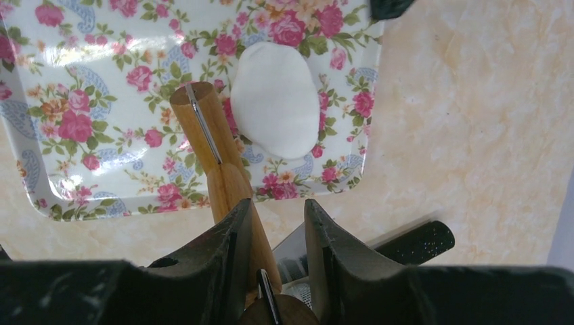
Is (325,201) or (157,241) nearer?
(157,241)

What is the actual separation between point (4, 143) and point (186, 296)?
269mm

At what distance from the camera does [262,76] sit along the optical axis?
0.246 metres

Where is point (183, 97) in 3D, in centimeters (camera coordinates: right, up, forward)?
(-6.4, 4.1, 18.0)

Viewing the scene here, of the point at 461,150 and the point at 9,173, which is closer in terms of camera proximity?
the point at 9,173

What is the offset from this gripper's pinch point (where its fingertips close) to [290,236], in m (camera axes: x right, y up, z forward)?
(0.008, -0.062, 0.186)

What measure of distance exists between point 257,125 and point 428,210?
0.878 ft

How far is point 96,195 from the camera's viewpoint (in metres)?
0.254

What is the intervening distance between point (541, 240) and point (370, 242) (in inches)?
13.71

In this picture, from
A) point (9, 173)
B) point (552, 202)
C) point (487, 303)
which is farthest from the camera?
point (552, 202)

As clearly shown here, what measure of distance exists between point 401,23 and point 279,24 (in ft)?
0.405

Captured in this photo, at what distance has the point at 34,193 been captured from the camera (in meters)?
0.227

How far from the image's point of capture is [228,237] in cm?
9.2

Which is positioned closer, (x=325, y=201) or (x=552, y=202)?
(x=325, y=201)

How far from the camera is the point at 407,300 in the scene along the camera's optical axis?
3.3 cm

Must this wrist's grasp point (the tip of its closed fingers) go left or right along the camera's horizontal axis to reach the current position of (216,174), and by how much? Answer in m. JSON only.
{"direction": "left", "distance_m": 0.040}

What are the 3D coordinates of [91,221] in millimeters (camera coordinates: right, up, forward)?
(-177, -51, 263)

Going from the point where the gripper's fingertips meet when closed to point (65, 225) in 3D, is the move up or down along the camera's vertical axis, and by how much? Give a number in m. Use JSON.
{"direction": "down", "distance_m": 0.033}

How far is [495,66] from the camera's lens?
1.093 ft

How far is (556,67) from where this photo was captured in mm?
363

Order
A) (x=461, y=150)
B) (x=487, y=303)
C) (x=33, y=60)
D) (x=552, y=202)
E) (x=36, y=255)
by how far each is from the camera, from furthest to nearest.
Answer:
(x=552, y=202) → (x=461, y=150) → (x=36, y=255) → (x=33, y=60) → (x=487, y=303)

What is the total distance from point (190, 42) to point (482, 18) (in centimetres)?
30.0

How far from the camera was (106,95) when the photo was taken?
228 mm

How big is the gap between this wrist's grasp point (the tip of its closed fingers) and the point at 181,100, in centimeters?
9.0

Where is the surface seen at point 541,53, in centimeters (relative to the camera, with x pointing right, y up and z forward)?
(30.5, 13.4, 34.7)

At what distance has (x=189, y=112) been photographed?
0.580 ft

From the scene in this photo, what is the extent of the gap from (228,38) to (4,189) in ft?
0.716
